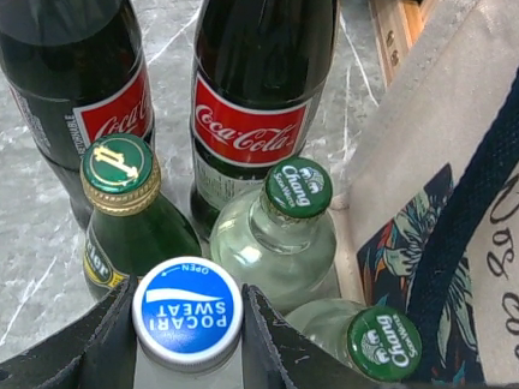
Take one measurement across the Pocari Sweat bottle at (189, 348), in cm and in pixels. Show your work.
True span ≈ 2.7 cm
Edge pixels: (137, 350), (240, 348)
Span in pixels = √((240 - 137)² + (350 - 348)²) = 103 px
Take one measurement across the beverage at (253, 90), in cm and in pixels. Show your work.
True span ≈ 5.7 cm
Edge pixels: (192, 87), (320, 95)
Span in pixels = √((320 - 192)² + (95 - 87)²) = 128 px
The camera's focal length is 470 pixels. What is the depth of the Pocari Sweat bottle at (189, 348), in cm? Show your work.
Distance from the camera = focal length · true span / span in pixels = 470 · 2.7 / 103 = 12.3 cm
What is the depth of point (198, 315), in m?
0.124
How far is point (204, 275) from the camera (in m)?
0.130
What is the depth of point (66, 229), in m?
0.354
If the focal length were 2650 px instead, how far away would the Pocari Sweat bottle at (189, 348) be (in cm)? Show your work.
Distance from the camera = focal length · true span / span in pixels = 2650 · 2.7 / 103 = 69.5 cm
